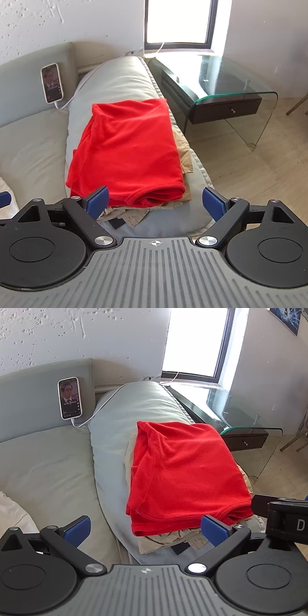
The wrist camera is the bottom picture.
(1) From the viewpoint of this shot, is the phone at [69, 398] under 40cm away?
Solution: No.
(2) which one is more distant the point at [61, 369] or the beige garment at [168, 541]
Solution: point at [61, 369]
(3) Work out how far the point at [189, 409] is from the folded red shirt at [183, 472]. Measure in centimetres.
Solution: 58.0
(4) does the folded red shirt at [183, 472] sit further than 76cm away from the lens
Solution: No.
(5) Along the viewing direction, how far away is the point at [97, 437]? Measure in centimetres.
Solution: 52.2
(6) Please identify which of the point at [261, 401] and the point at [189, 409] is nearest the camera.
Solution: point at [189, 409]
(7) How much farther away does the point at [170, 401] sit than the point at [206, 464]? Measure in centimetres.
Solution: 27.2
